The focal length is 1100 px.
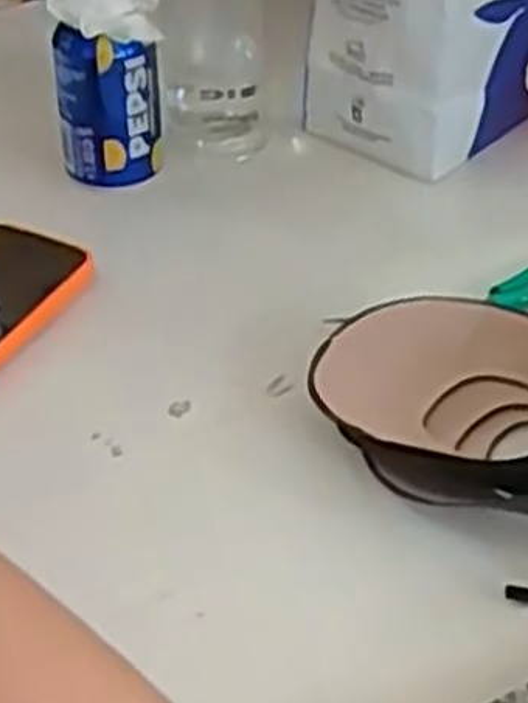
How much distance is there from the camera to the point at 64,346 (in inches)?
23.70

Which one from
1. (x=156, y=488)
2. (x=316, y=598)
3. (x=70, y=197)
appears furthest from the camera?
(x=70, y=197)

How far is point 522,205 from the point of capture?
71.7 centimetres

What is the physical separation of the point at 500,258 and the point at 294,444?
0.195 m

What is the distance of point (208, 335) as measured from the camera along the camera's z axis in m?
0.620

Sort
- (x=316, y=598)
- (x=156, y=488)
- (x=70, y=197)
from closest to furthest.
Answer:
(x=316, y=598) → (x=156, y=488) → (x=70, y=197)

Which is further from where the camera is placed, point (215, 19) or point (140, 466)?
point (215, 19)

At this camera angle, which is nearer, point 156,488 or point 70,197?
point 156,488

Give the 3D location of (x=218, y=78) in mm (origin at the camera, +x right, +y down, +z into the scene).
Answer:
(-33, -195, 783)

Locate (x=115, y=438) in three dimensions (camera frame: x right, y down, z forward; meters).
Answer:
(-0.074, 0.043, 0.553)

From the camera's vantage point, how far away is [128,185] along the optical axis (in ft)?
2.386

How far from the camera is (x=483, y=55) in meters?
0.710

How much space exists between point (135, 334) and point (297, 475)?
13.4cm

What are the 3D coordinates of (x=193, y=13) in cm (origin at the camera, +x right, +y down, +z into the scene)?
(-4.9, -23.6, 76.5)

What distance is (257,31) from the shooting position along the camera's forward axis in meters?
0.775

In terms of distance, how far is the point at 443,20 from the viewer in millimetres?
680

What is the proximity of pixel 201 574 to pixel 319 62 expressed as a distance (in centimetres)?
40.3

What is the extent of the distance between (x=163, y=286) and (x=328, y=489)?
0.628 feet

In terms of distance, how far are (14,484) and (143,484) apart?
0.201 ft

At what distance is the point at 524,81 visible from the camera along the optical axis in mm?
774

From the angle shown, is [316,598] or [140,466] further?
[140,466]

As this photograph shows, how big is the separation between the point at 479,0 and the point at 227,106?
0.204 metres

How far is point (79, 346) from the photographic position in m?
0.603
